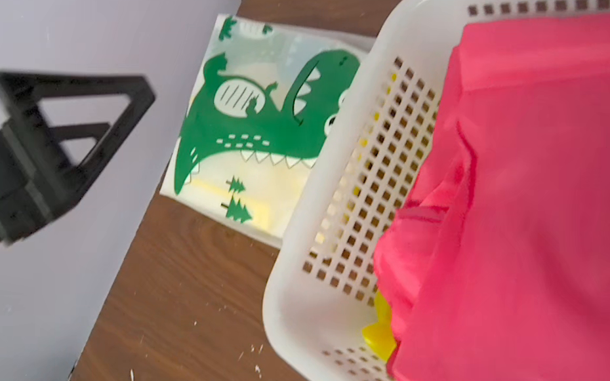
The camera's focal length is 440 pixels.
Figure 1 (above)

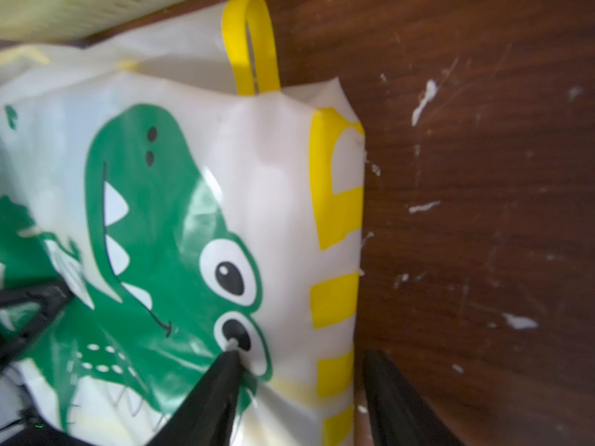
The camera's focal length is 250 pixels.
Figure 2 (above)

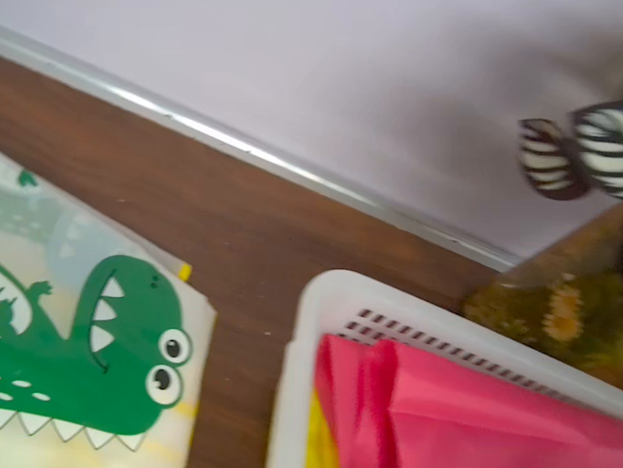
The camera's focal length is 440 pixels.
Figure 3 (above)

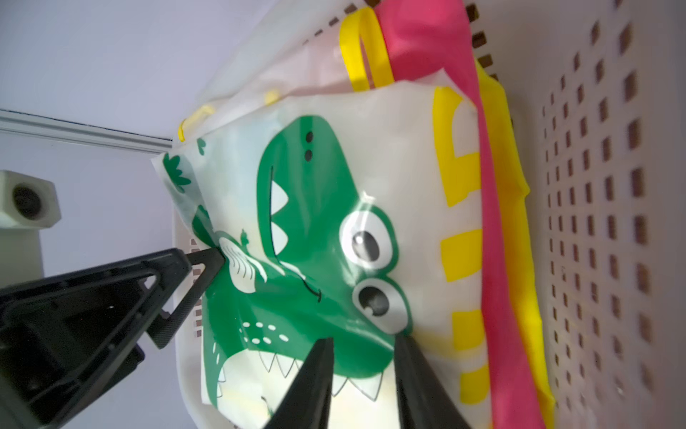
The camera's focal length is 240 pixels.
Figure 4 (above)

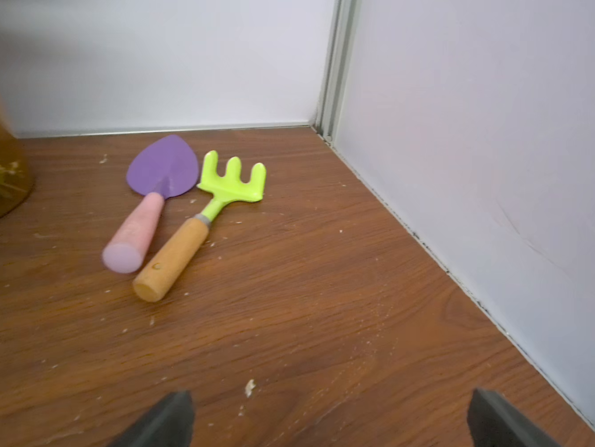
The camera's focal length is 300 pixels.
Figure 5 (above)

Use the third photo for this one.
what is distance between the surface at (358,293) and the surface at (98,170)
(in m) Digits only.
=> 0.244
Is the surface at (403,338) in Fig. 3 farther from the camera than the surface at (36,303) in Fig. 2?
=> Yes.
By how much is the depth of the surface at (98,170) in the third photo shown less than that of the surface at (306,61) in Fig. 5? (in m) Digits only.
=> 0.148
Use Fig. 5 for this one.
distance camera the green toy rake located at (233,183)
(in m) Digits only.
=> 0.370
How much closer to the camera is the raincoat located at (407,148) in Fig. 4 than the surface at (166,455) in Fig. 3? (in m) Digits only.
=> 0.179
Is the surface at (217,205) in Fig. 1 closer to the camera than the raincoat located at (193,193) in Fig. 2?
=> No.
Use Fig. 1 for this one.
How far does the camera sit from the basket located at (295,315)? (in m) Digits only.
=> 0.307
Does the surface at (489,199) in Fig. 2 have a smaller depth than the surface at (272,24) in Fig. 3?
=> Yes.
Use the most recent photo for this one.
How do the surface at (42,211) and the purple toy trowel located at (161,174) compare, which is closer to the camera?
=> surface at (42,211)
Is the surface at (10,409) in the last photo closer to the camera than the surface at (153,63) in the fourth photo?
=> Yes.
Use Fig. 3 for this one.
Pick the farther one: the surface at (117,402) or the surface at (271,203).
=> surface at (271,203)
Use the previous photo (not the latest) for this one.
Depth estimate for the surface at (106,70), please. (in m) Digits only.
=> 0.385
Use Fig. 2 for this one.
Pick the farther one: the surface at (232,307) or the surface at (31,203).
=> surface at (31,203)
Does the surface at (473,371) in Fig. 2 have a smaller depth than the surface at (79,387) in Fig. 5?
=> Yes.
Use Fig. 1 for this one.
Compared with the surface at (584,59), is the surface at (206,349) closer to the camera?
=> No.
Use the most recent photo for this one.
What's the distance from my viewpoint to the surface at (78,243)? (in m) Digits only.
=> 0.291
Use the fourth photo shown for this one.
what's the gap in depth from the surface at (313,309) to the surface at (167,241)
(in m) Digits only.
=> 0.484
